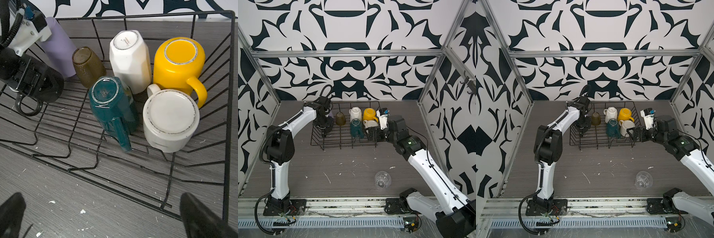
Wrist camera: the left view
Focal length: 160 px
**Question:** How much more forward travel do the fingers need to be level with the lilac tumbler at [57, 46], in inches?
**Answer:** approx. 13.4 in

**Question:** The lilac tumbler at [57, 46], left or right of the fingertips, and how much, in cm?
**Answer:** left: 10.2 cm

